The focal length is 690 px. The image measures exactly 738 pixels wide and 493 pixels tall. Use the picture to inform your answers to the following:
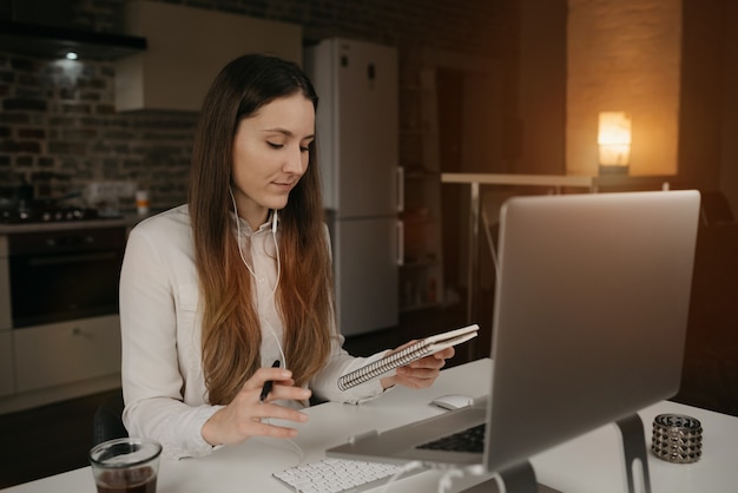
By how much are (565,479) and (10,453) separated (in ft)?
9.05

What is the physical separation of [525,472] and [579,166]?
11.9 feet

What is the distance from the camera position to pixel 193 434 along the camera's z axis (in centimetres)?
110

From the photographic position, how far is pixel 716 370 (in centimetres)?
360

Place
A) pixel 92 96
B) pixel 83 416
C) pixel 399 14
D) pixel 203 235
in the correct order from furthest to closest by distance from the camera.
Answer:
pixel 399 14 > pixel 92 96 > pixel 83 416 > pixel 203 235

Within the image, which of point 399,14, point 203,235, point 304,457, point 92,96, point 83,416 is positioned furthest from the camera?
point 399,14

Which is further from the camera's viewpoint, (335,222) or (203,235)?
(335,222)

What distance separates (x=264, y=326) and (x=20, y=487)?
60 centimetres

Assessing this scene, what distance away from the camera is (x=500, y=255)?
2.18ft

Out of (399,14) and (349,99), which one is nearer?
(349,99)

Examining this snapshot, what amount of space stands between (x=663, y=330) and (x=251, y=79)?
908 millimetres

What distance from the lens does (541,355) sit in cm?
73

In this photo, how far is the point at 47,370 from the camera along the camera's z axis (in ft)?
11.7

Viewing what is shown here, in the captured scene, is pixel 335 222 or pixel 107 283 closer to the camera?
pixel 107 283

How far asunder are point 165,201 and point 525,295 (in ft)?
13.9

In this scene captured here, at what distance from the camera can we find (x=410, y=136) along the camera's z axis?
596 centimetres

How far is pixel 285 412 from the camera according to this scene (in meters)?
0.99

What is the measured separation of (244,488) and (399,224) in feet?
14.4

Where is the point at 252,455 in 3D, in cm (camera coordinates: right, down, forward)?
(-19, 34, 113)

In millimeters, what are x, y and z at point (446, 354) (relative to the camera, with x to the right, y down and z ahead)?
(136, 190, 1211)

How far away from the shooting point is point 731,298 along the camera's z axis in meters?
3.38

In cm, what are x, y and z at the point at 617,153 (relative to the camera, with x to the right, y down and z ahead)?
(134, -50, 371)

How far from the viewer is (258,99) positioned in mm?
1389
